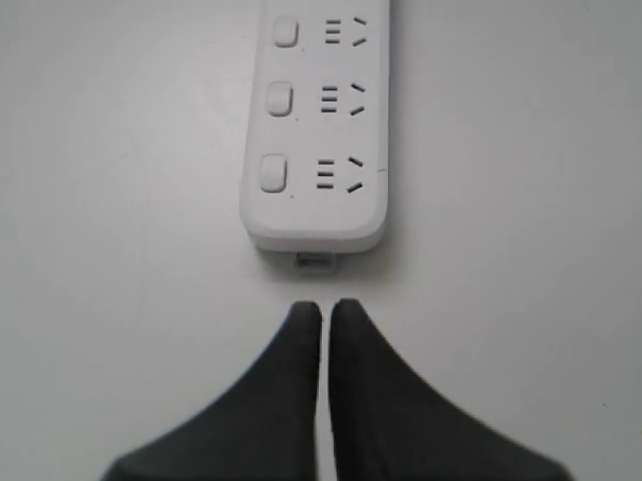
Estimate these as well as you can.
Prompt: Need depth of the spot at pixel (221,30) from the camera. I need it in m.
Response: Close to 0.315 meters.

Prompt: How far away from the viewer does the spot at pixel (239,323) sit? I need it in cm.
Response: The spot at pixel (239,323) sits about 25.6 centimeters away.

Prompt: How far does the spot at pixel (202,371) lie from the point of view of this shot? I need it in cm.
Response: Depth: 25.0 centimeters.

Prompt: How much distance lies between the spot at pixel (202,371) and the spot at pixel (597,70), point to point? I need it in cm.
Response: Roughly 26.6 centimeters in a straight line.

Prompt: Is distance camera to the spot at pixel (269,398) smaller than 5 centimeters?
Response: no

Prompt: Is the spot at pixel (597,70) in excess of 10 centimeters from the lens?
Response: yes

